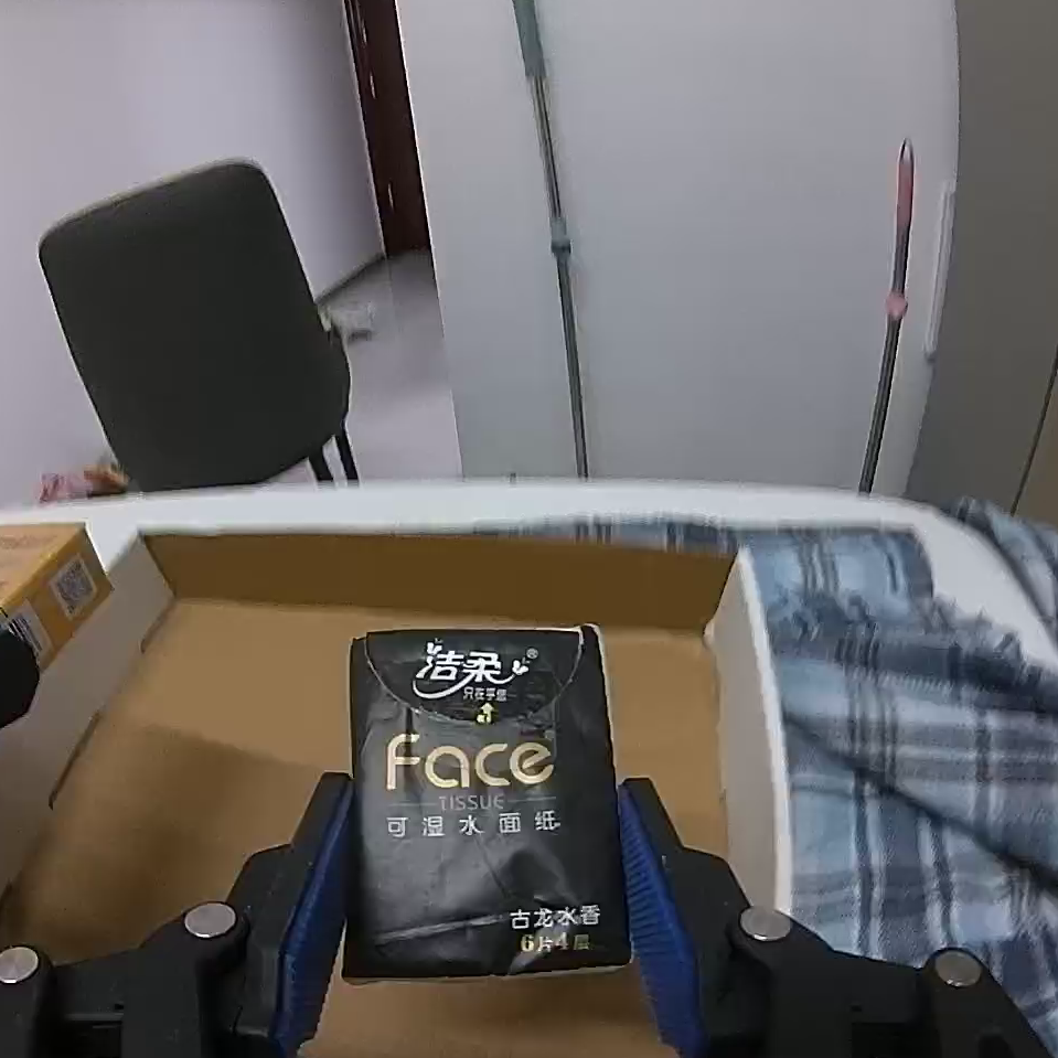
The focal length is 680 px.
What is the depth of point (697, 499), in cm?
31.3
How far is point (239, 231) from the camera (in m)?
0.765
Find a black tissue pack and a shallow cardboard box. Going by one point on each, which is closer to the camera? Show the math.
Black tissue pack: pixel (483, 770), depth ≈ 11.2 cm
Shallow cardboard box: pixel (171, 750), depth ≈ 22.5 cm
Comparison: 11.2 < 22.5
Closer to the camera: black tissue pack
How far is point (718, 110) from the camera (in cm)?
82.4
